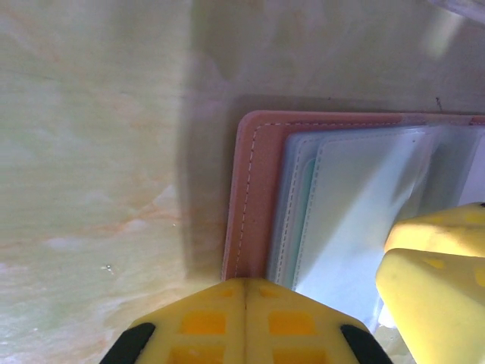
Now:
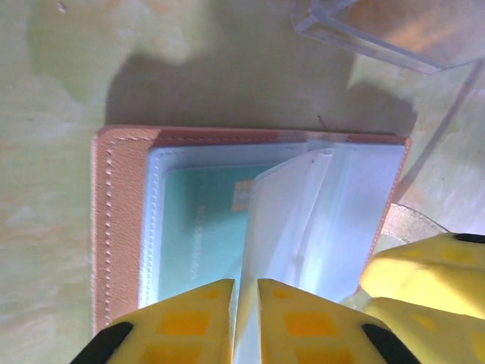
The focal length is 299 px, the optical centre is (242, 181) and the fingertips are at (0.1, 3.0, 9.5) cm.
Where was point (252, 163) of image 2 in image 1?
[378, 148]
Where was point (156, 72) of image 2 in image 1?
[294, 49]
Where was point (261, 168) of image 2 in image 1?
[385, 153]
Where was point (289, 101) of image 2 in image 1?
[410, 82]
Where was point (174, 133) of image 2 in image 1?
[310, 118]
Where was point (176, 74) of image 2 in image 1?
[311, 51]
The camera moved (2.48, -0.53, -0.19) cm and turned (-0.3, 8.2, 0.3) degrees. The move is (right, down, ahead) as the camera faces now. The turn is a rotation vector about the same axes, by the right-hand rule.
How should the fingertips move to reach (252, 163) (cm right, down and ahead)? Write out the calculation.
Same point in image 1: (378, 148)
Lens distortion: small
With the camera's turn undone = (378, 148) rotated by (0.3, -8.2, -0.3) degrees = (329, 148)
Disparity in x = 329 - 252 = 77 px
Pixels from centre = 329 - 242 = 87 px
Depth = (focal length * move right - pixels from centre * move ahead) / disparity = (299 * 2.48 - 87 * (-0.19)) / 77 = (741.52 - (-16.53)) / 77 = 758.05 / 77 = 9.8 cm
Right of the camera = (x - centre x) * depth / focal length = (252 - 242) * 9.8 / 299 = 0.3 cm
Down from the camera = (y - centre y) * depth / focal length = (163 - 181) * 9.8 / 299 = -0.6 cm
Offset = (right, down, depth) - fingertips = (0.3, -0.6, 9.8) - (0.1, 3.0, 9.5) = (0.2, -3.6, 0.3) cm
Would closing now pinch that exact spot? no
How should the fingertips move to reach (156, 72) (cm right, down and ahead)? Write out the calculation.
Same point in image 1: (294, 49)
Lens distortion: small
With the camera's turn undone = (294, 49) rotated by (0.3, -8.2, -0.3) degrees = (250, 49)
Disparity in x = 250 - 156 = 94 px
Pixels from centre = 250 - 242 = 8 px
Depth = (focal length * move right - pixels from centre * move ahead) / disparity = (299 * 2.48 - 8 * (-0.19)) / 94 = (741.52 - (-1.52)) / 94 = 743.04 / 94 = 7.9 cm
Right of the camera = (x - centre x) * depth / focal length = (156 - 242) * 7.9 / 299 = -2.3 cm
Down from the camera = (y - centre y) * depth / focal length = (72 - 181) * 7.9 / 299 = -2.9 cm
Offset = (right, down, depth) - fingertips = (-2.3, -2.9, 7.9) - (0.1, 3.0, 9.5) = (-2.4, -5.9, -1.6) cm
Would closing now pinch that exact spot? no
